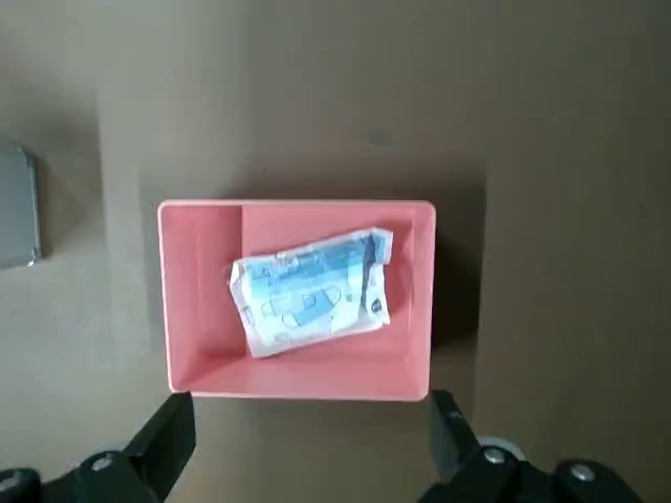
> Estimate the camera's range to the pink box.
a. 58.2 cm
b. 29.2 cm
a. 58.2 cm
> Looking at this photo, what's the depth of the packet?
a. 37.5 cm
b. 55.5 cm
b. 55.5 cm
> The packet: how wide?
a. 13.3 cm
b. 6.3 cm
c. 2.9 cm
a. 13.3 cm
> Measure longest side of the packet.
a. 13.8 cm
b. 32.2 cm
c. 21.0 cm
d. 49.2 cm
c. 21.0 cm
